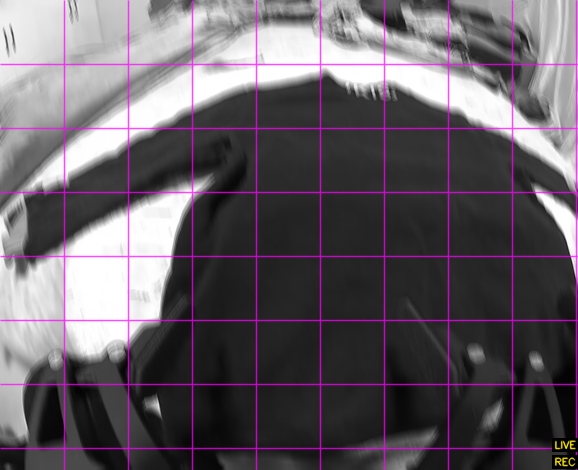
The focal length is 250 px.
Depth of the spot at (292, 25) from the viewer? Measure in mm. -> I'd estimate 1100 millimetres.
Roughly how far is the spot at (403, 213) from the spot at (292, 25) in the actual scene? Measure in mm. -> About 1516 millimetres apart.
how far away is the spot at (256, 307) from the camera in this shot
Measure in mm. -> Close to 150 millimetres.
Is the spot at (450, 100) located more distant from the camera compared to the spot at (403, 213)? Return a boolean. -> True
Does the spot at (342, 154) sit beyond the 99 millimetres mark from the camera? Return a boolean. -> True
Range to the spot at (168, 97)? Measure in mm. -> The depth is 394 millimetres.
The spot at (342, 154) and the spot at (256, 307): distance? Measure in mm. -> I'd say 170 millimetres.
